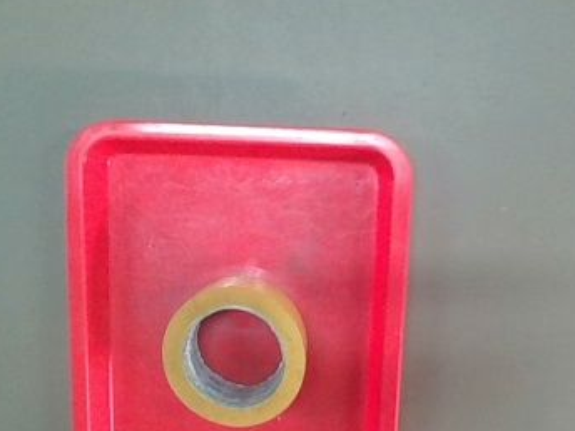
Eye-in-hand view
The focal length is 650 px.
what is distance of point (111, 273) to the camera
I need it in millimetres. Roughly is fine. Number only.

546

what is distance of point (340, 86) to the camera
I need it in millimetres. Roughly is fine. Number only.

522

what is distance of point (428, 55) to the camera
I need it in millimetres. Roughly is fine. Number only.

515

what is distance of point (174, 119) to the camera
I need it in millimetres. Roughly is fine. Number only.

532

